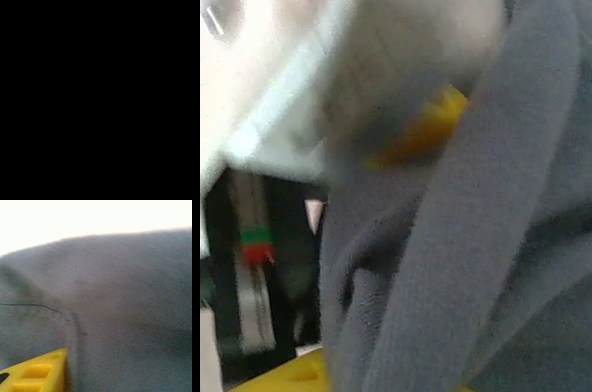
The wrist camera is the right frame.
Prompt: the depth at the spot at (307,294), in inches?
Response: 4.3

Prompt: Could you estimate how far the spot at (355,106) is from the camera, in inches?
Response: 2.9

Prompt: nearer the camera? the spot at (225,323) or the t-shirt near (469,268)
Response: t-shirt near (469,268)

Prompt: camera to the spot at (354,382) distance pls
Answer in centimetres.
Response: 6.8

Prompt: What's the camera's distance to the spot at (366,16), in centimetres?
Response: 6.0

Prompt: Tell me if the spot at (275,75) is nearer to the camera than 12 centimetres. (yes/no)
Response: yes

